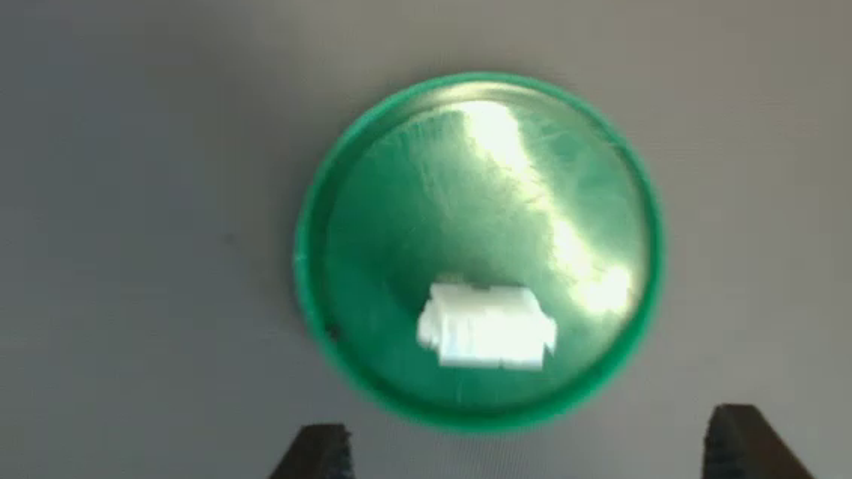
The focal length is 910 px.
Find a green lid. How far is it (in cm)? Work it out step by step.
Position in the image: (483, 180)
Edges: (353, 125), (608, 379)
Span in the image = √((608 - 353)² + (379 - 125)²) = 360 px
True span ≈ 8.6 cm
Distance = focal length · true span / span in the image = 910 · 8.6 / 360 = 21.7 cm
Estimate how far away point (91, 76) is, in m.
0.20
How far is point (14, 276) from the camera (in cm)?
20.7
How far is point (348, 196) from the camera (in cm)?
20.7
